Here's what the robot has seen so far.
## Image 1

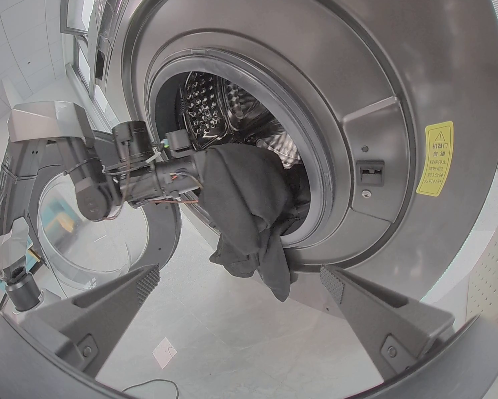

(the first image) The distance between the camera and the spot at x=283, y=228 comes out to 11 inches.
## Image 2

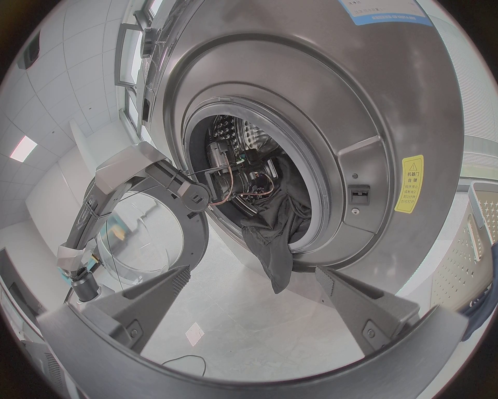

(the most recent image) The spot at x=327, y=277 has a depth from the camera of 3 inches.
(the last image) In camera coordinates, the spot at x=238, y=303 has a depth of 19 inches.
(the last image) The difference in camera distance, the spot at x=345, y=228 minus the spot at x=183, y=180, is -4 inches.
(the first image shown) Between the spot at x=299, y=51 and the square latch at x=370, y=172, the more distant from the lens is the square latch at x=370, y=172.
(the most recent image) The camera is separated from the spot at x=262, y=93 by 4 inches.
